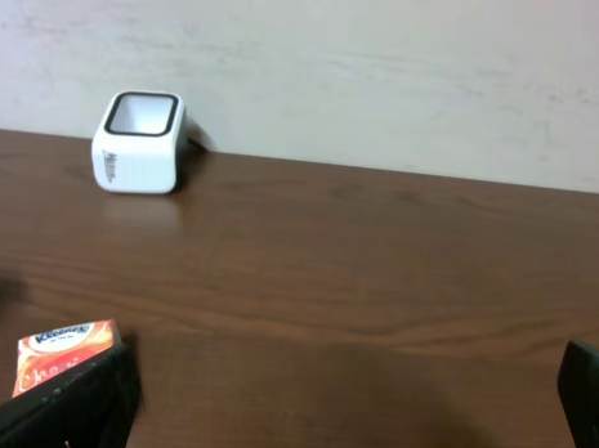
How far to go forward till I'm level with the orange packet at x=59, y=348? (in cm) 12.4 centimetres ahead.
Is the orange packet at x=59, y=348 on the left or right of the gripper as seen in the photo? Going by the photo, left.
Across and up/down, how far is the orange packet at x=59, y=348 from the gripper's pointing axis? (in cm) You'd move 17.2 centimetres left and 9.7 centimetres down.
